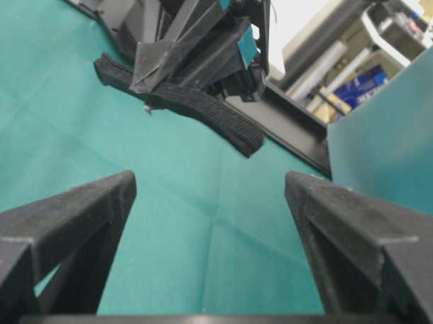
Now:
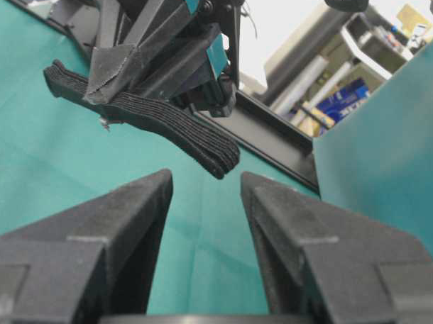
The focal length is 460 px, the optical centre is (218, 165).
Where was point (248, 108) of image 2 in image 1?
[266, 94]
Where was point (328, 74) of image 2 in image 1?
[346, 59]
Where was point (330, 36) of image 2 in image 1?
[350, 21]
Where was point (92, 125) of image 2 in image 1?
[120, 106]
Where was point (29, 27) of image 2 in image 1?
[62, 11]
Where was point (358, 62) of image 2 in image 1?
[378, 48]
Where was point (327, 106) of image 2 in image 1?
[344, 92]
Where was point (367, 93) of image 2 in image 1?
[385, 80]
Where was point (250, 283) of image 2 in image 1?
[262, 259]
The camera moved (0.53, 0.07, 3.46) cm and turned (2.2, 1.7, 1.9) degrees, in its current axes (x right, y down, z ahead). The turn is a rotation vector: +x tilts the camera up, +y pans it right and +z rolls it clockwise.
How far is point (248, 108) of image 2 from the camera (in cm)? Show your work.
Same point in image 1: (266, 94)
Lens distortion: small
Corrected for the turn = (266, 94) rotated by (-2.2, -1.7, -1.9) degrees = (250, 111)
Parallax in y = 111 - 108 = 3 px, too small to triangulate
Depth by eye: about 84.3 cm
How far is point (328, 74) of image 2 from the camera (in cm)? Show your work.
Same point in image 1: (346, 59)
Lens distortion: small
Corrected for the turn = (346, 59) rotated by (-2.2, -1.7, -1.9) degrees = (327, 74)
Parallax in x = 327 - 328 = -1 px, too small to triangulate
Depth by eye: about 307.8 cm
